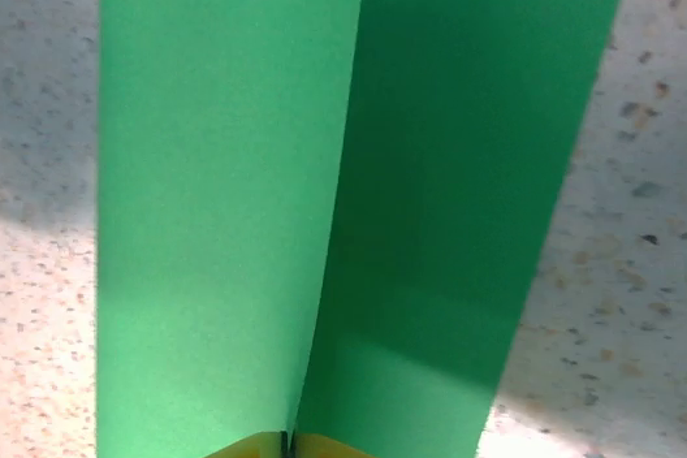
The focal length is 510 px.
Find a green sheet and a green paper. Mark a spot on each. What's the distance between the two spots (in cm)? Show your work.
Green sheet: pixel (413, 282), depth ~ 10.8 cm
Green paper: pixel (470, 90), depth ~ 9.5 cm
Gap in the image plane ~ 3.7 cm
Depth gap = 10.8 - 9.5 = 1.3 cm
Straight-line distance = sqrt(gap in the image plane**2 + depth gap**2) = sqrt(3.7**2 + 1.3**2) = 3.9 cm
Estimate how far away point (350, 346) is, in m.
0.12
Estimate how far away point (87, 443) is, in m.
0.20
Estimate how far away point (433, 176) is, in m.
0.10
